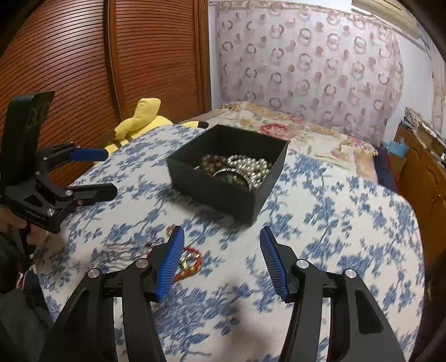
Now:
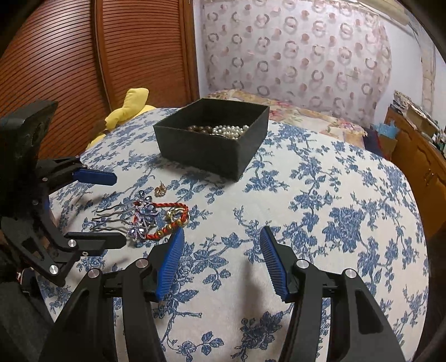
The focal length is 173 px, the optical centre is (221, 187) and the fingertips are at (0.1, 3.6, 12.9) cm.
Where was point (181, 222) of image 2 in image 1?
[194, 269]
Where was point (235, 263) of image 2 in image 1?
[244, 311]
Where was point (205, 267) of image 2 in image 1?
[216, 314]
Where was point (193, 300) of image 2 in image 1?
[204, 342]
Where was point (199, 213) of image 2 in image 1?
[212, 260]
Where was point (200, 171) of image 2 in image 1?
[214, 210]
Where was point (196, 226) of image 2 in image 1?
[209, 274]
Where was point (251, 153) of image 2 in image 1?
[267, 192]
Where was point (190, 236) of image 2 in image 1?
[203, 283]
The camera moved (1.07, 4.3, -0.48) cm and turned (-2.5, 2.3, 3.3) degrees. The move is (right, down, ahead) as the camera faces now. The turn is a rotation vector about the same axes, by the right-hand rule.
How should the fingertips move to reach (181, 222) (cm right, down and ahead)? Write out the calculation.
Same point in image 1: (194, 269)
Lens distortion: too large to triangulate
Estimated depth ≈ 16.3 cm
Right of the camera ≈ -3.9 cm
Down from the camera ≈ 3.4 cm
From the fingertips = (right, down, depth) − fingertips = (-3.9, 3.4, 16.3) − (0.1, 3.6, 12.9) = (-4.0, -0.2, 3.4) cm
Would the fingertips close on that exact spot? no
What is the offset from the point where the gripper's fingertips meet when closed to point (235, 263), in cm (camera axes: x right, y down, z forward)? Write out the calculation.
Same point in image 1: (244, 311)
Lens distortion: too large to triangulate
Estimated depth ≈ 13.9 cm
Right of the camera ≈ 1.2 cm
Down from the camera ≈ 6.6 cm
From the fingertips = (right, down, depth) − fingertips = (1.2, 6.6, 13.9) − (0.1, 3.6, 12.9) = (1.1, 3.0, 1.0) cm
Would the fingertips close on that exact spot? no
